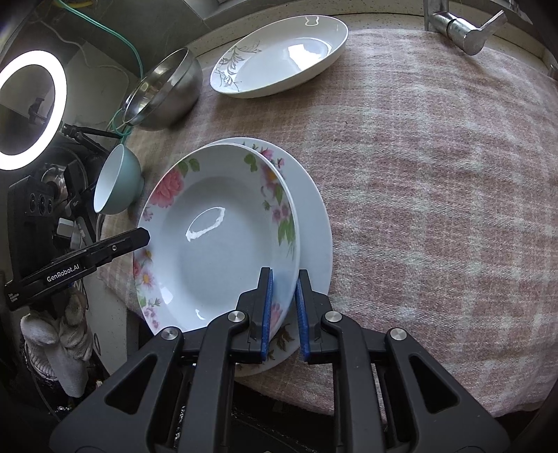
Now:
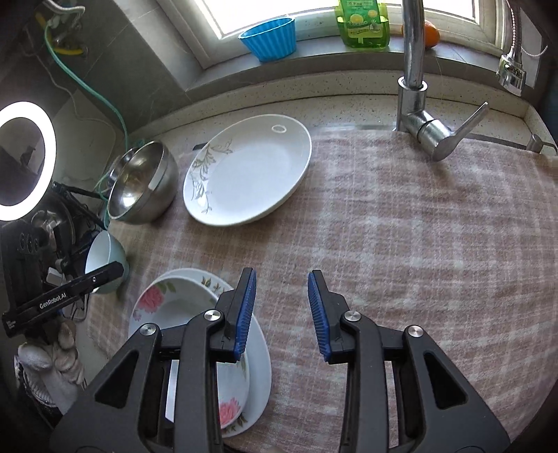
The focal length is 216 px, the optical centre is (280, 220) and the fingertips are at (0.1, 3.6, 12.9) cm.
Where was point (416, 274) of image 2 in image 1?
[476, 137]
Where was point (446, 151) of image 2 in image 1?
[476, 45]
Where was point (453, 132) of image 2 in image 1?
[480, 28]
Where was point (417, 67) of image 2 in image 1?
out of view
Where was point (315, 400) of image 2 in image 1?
[386, 297]
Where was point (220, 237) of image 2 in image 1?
[253, 114]
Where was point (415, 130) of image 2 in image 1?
[443, 28]
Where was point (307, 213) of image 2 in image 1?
[351, 81]
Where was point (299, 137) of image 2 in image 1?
[333, 26]
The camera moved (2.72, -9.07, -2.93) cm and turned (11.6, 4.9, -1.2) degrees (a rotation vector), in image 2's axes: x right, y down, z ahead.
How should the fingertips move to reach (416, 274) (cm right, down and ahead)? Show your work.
Same point in image 1: (476, 137)
Lens distortion: too large to triangulate
Estimated depth ≈ 16.6 cm
Right of the camera ≈ 12.7 cm
Down from the camera ≈ 5.0 cm
Offset = (right, down, depth) - fingertips = (12.7, 5.0, 16.6) - (0.1, 3.6, 12.9) = (12.6, 1.4, 3.7) cm
Between the fingers? no
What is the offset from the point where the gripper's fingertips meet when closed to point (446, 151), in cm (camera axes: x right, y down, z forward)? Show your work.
Same point in image 1: (476, 45)
Lens distortion: too large to triangulate
Estimated depth ≈ 18.0 cm
Right of the camera ≈ 18.7 cm
Down from the camera ≈ -7.8 cm
Offset = (right, down, depth) - fingertips = (18.7, -7.8, 18.0) - (0.1, 3.6, 12.9) = (18.6, -11.4, 5.1) cm
Between the fingers? no
